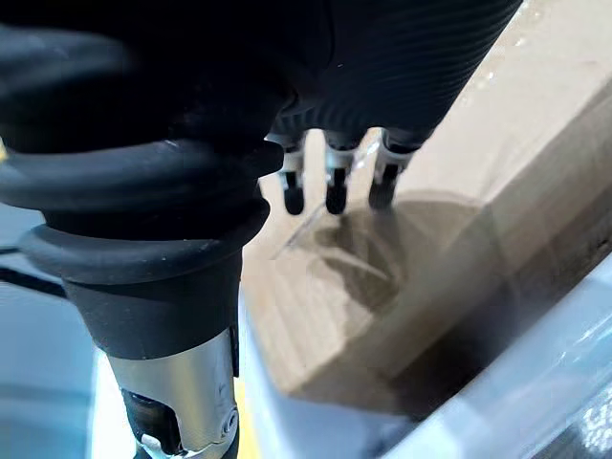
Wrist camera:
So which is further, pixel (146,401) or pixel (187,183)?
pixel (146,401)
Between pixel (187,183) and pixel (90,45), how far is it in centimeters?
2.1
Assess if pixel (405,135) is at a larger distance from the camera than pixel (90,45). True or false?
True
